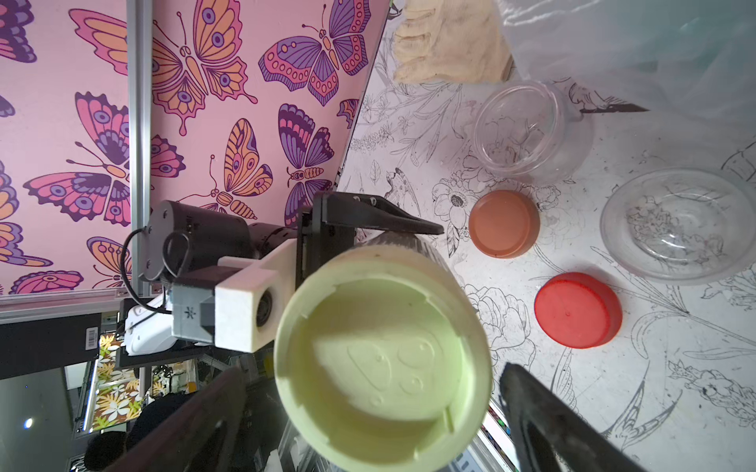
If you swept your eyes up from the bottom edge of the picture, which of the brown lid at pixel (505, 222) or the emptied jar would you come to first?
The brown lid

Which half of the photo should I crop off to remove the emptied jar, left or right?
Right

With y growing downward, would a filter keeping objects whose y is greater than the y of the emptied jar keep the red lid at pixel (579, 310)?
Yes

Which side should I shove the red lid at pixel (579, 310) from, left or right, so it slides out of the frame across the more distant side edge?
Right

